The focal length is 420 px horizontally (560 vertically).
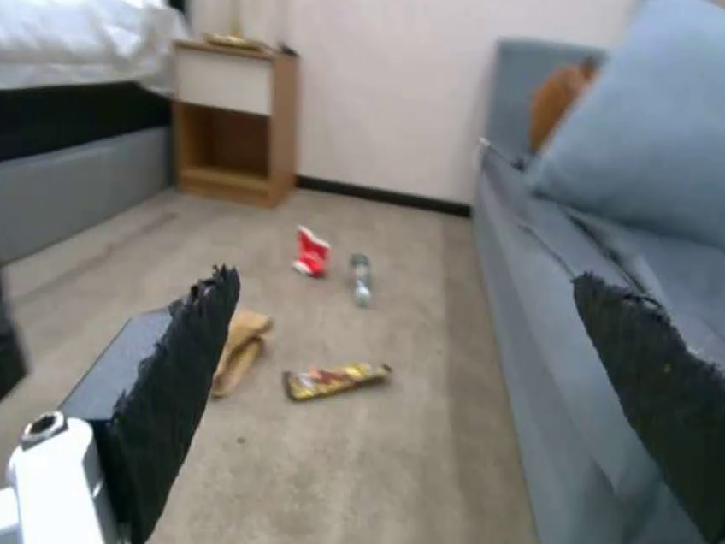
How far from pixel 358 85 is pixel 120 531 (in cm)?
188.2

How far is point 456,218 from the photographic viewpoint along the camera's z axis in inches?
73.31

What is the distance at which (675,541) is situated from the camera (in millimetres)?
364

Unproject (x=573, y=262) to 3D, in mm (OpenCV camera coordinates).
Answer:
(291, -10, 562)

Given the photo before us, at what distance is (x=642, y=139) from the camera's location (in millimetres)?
698

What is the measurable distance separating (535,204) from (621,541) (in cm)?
49.1

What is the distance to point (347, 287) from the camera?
1195mm

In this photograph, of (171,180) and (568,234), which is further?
(171,180)

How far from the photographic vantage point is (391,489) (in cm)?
64.9

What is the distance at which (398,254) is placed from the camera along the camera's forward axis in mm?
1441

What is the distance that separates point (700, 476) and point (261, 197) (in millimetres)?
1684

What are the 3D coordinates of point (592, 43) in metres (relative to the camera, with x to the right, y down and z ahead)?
(0.921, -0.689, 1.642)

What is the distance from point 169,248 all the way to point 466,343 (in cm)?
89.8

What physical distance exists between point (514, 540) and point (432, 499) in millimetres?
127

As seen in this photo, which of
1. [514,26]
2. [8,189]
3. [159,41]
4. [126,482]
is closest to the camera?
[126,482]

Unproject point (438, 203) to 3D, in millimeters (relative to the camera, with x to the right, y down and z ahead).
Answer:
(348, -237, 1905)

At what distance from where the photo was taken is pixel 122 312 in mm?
962

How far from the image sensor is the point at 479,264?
1.423 m

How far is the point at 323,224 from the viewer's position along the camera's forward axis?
5.275 ft

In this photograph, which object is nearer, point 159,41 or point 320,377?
point 320,377

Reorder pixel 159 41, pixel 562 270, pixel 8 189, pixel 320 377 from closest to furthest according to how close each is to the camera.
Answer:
pixel 562 270 < pixel 320 377 < pixel 8 189 < pixel 159 41

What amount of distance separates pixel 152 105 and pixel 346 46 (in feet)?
2.625

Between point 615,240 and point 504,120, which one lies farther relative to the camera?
point 504,120
